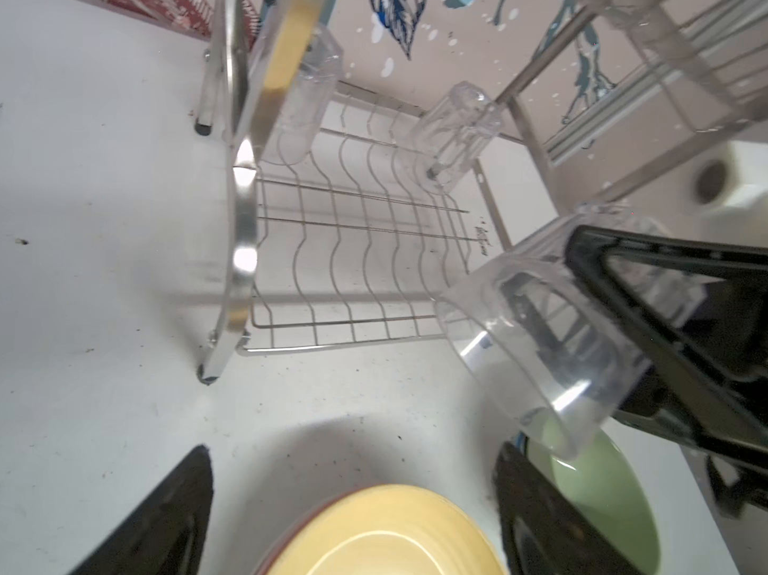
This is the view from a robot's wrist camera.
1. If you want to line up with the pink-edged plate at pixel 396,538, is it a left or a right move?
right
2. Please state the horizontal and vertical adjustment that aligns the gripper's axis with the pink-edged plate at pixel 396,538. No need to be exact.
right 3 cm; down 18 cm
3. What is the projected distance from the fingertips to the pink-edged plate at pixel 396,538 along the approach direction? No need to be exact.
approx. 7 cm
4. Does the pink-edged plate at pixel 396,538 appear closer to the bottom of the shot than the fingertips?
yes
